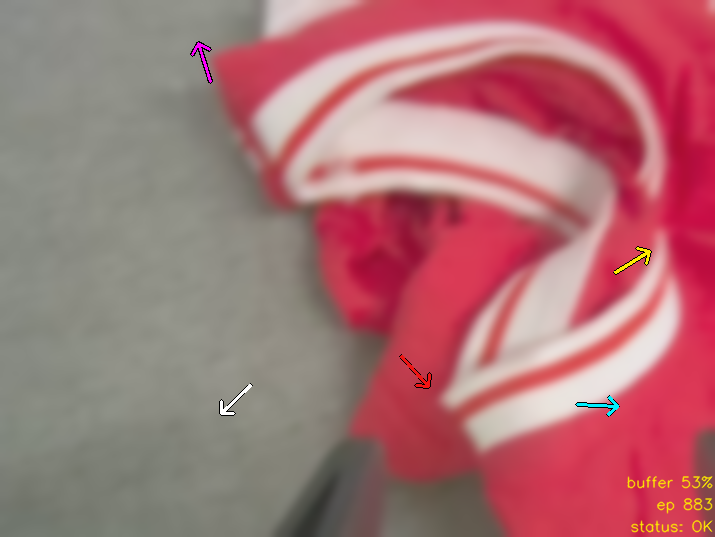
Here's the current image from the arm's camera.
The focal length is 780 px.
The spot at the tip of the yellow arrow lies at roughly 6.6 inches from the camera.
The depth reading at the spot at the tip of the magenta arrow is 9.1 inches.
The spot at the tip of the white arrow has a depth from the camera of 7.4 inches.
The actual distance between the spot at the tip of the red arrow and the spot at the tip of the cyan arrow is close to 1.7 inches.
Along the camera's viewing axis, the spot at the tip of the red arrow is 6.8 inches out.
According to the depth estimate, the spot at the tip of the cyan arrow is 5.8 inches from the camera.
